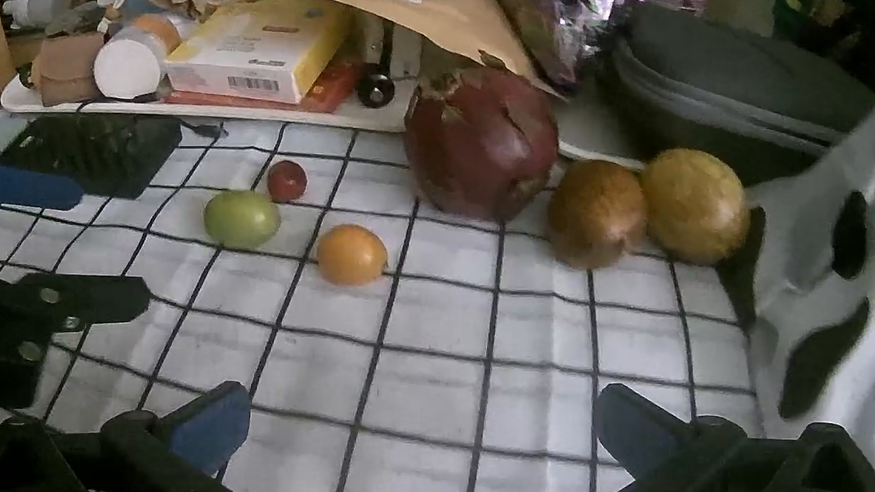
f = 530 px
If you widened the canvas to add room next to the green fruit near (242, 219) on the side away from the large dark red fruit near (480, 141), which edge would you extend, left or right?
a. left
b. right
a. left

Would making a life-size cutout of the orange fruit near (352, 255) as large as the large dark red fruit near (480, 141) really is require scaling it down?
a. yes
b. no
b. no

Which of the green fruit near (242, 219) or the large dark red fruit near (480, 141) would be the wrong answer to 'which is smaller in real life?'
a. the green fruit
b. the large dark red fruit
b. the large dark red fruit

